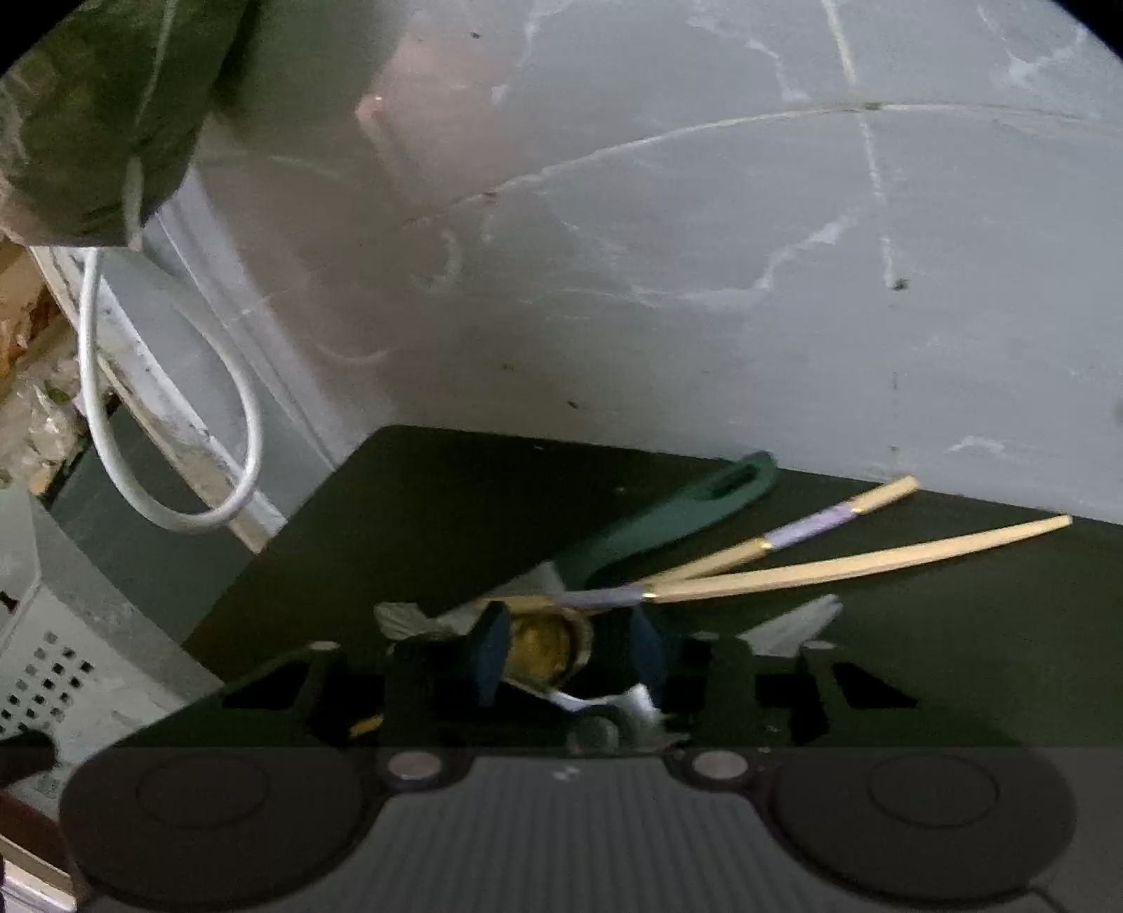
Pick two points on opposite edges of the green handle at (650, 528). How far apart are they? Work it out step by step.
True size ≈ 10.0 cm
Endpoints: (560, 574), (776, 466)
Size in the image = √((776 − 560)² + (574 − 466)²) = 241 px
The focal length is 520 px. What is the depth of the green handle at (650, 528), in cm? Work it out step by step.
Depth = focal length × true size / size in the image = 520 × 10.0 / 241 = 21.6 cm
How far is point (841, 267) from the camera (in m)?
0.134
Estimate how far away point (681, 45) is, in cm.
10.6
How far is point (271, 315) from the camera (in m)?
0.385
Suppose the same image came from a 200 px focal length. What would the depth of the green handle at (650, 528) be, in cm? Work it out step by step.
Depth = focal length × true size / size in the image = 200 × 10.0 / 241 = 8.3 cm
